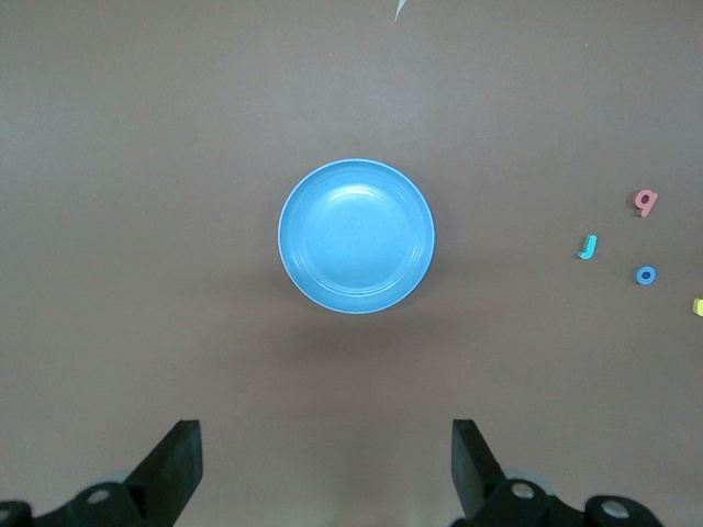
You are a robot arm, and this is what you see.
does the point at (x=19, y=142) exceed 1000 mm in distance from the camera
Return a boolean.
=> False
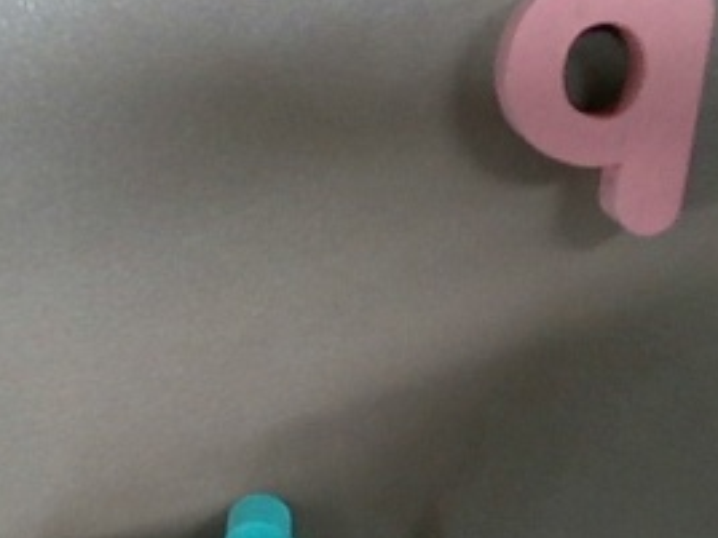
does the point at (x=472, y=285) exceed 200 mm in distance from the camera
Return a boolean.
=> False
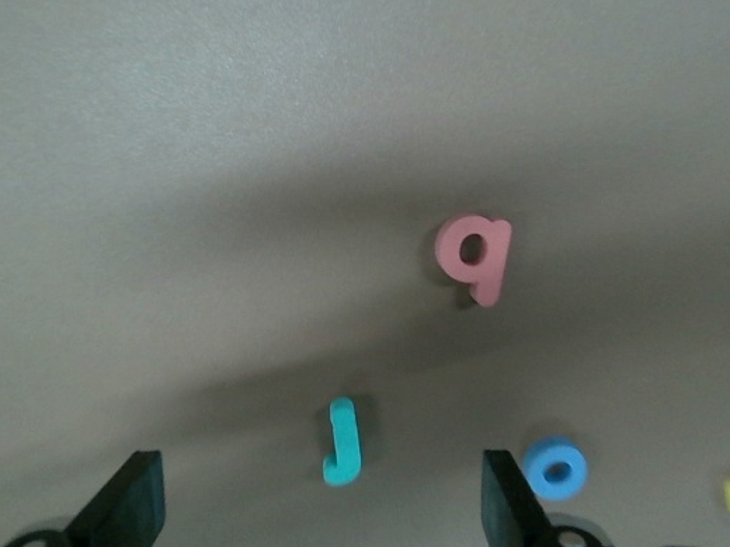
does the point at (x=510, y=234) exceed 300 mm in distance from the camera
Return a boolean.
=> False
